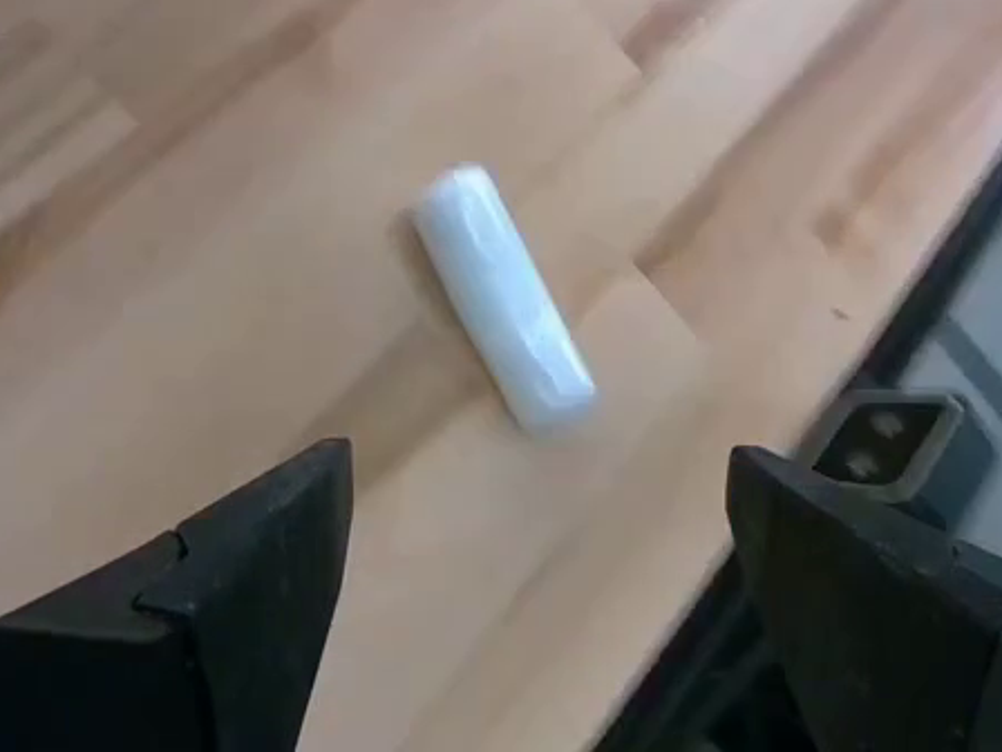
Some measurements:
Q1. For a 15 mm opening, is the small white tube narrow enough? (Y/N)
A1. N

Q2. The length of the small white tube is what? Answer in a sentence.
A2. The true length of the small white tube, not its pixel size, is 82 mm.

